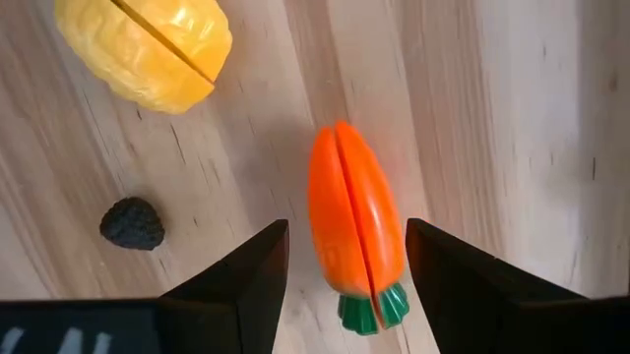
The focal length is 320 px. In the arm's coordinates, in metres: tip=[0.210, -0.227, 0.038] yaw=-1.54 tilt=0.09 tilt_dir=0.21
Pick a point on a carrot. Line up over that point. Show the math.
Carrot: pixel (355, 228)
Where the gripper would land: (349, 217)
Error right in the picture ≈ 0.002 m
Error up in the picture ≈ -0.004 m
Picture right, in the arm's axes = (cos(yaw), sin(yaw)) = (cos(-1.54), sin(-1.54)) = (0.031, -1.000)
Picture up, in the arm's axes = (-sin(yaw), cos(yaw)) = (1.000, 0.031)
Move = error right * picture right + error up * picture up = 0.002 * (0.031, -1.000) + (-0.004) * (1.000, 0.031) = (-0.004, -0.002) m
New position = tip + move = (0.210, -0.227) + (-0.004, -0.002) = (0.206, -0.229) m
Length of the move = sqrt((-0.004)^2 + (-0.002)^2) = 0.004 m
Lined up already (within 0.02 m)? 0.004 < 0.02, so yes
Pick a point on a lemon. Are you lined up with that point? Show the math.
Lemon: pixel (148, 48)
Where the gripper would land: (349, 217)
Error right in the picture ≈ -0.063 m
Error up in the picture ≈ 0.059 m
Picture right, in the arm's axes = (cos(yaw), sin(yaw)) = (cos(-1.54), sin(-1.54)) = (0.031, -1.000)
Picture up, in the arm's axes = (-sin(yaw), cos(yaw)) = (1.000, 0.031)
Move = error right * picture right + error up * picture up = -0.063 * (0.031, -1.000) + 0.059 * (1.000, 0.031) = (0.057, 0.065) m
New position = tip + move = (0.210, -0.227) + (0.057, 0.065) = (0.267, -0.162) m
Length of the move = sqrt(0.057^2 + 0.065^2) = 0.086 m
Lined up (within 0.02 m)? 0.086 >= 0.02, so no
